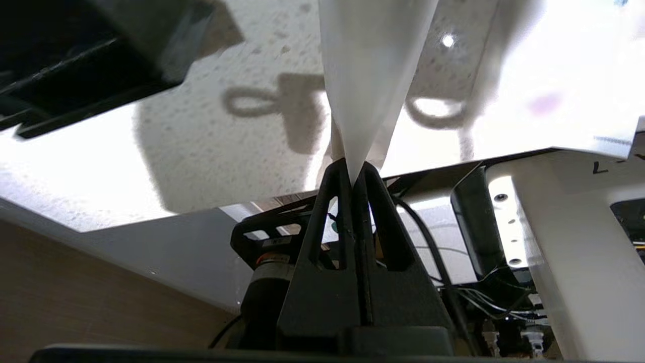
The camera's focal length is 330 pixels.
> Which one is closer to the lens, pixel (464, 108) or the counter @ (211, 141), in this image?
pixel (464, 108)
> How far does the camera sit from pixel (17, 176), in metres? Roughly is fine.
0.26 m
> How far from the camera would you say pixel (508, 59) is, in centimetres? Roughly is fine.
13 cm
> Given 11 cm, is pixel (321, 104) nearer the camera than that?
nope
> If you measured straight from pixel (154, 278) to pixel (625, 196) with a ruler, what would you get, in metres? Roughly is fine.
1.49 m
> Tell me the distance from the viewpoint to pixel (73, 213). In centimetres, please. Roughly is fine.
31 cm
